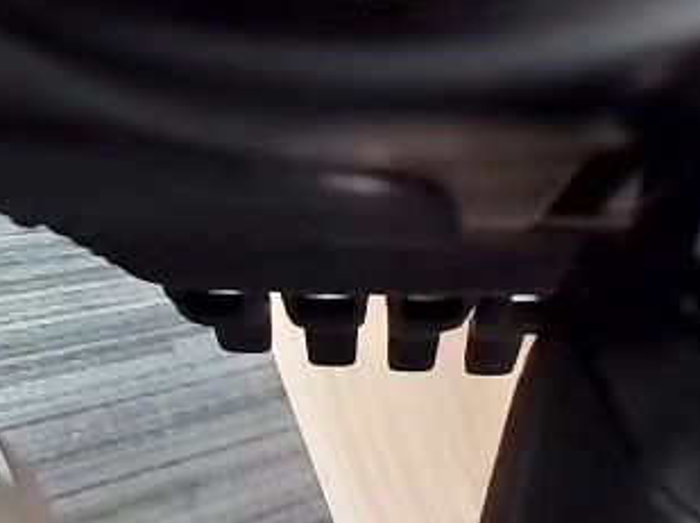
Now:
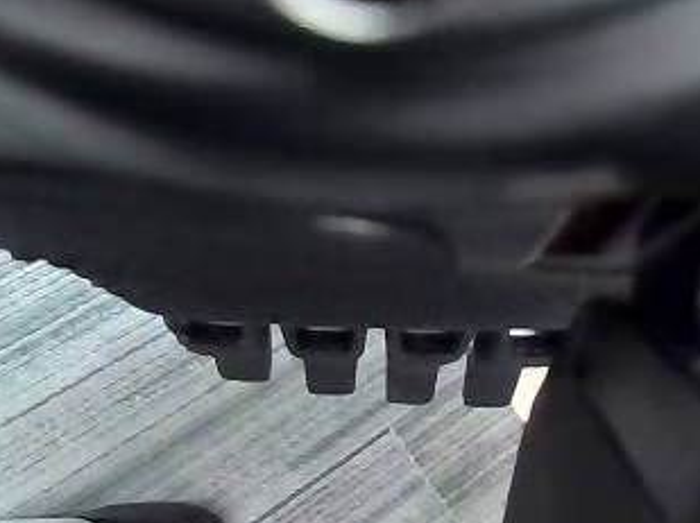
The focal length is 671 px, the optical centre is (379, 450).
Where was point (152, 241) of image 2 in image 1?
on the gripper
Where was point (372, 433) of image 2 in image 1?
out of view
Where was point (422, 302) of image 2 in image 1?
on the gripper
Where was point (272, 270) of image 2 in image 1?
on the gripper
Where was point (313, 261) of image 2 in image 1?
on the gripper
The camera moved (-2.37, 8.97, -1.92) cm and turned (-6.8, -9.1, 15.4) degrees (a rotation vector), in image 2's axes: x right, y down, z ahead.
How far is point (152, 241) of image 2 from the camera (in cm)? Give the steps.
In image 1: it moves with the camera, so can't triangulate
Depth ≈ 6.2 cm
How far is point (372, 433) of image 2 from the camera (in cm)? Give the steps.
In image 1: out of view, so can't triangulate
Depth ≈ 63.2 cm
